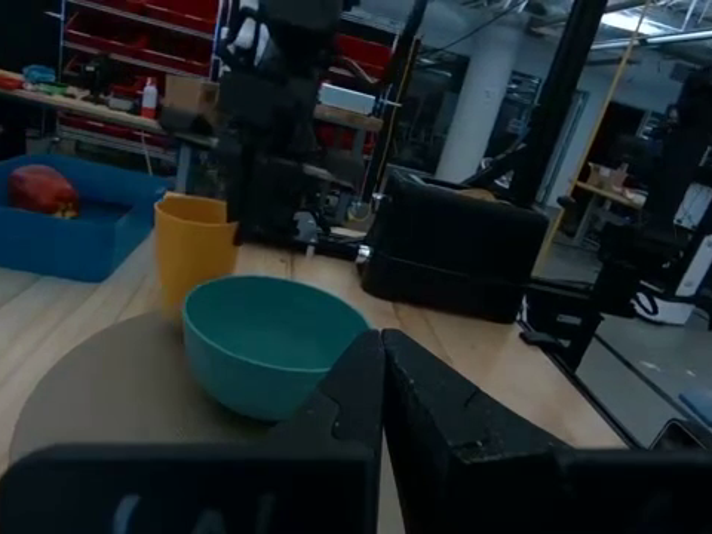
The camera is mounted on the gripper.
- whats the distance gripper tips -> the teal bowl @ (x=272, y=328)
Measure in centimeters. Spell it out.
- thirty-four centimetres
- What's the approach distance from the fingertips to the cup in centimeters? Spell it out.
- twenty-eight centimetres
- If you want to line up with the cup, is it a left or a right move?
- left
